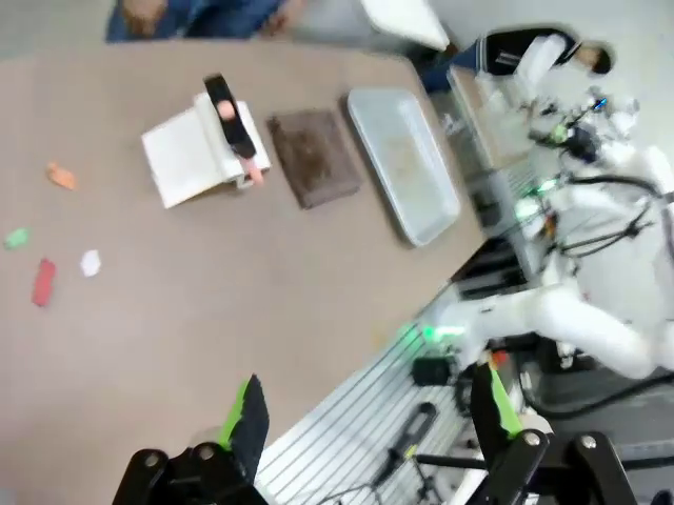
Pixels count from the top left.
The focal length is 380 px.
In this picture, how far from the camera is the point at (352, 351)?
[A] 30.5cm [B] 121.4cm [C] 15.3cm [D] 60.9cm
D
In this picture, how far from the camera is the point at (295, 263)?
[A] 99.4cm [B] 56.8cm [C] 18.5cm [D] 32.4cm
B
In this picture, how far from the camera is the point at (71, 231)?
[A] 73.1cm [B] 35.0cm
B
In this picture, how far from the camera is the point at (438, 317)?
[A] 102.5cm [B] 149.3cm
A
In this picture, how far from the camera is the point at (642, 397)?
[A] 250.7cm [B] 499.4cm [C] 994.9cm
A
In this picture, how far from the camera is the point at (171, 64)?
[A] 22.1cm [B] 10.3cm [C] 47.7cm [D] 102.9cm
C
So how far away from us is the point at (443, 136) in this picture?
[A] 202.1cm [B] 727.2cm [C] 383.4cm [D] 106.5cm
D
